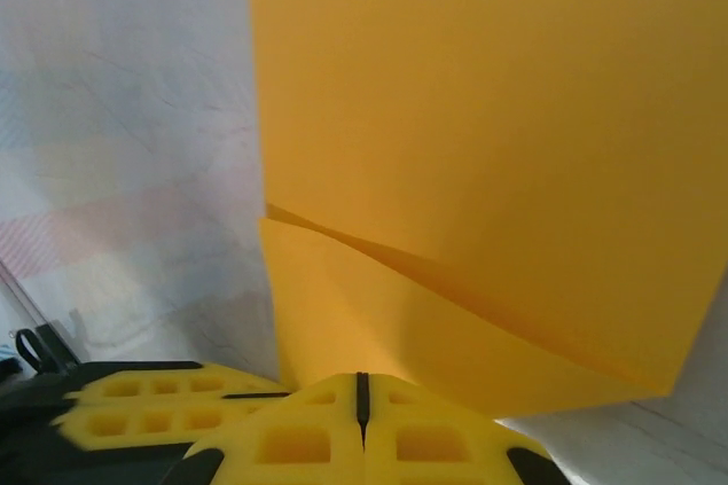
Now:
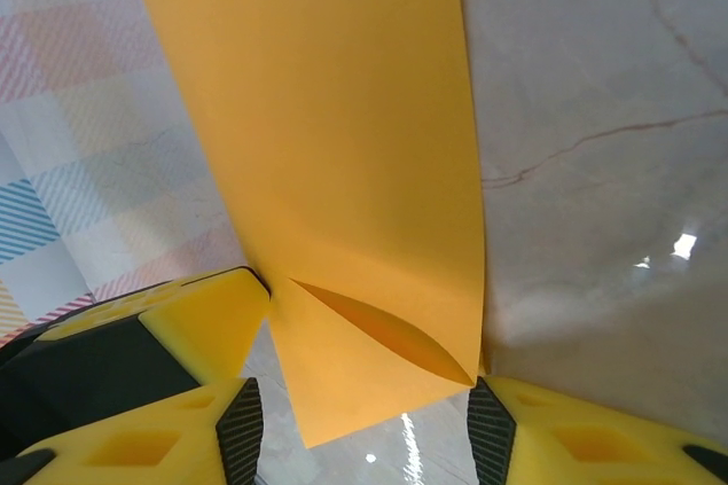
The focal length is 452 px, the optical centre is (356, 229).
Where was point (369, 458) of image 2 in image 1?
hidden
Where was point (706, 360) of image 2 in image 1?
out of view
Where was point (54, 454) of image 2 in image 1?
on the gripper
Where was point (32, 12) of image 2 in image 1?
out of view
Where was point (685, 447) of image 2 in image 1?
on the gripper
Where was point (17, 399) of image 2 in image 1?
out of view
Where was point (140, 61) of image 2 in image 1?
out of view
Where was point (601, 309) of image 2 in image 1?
out of view
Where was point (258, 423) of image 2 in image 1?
on the gripper
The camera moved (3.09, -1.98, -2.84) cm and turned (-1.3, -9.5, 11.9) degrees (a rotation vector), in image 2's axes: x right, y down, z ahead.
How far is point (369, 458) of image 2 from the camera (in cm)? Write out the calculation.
Match in image 1: hidden, so can't triangulate
Depth ≈ 16.3 cm
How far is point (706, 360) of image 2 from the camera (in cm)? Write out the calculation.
Match in image 1: out of view, so can't triangulate
Depth ≈ 6.0 cm
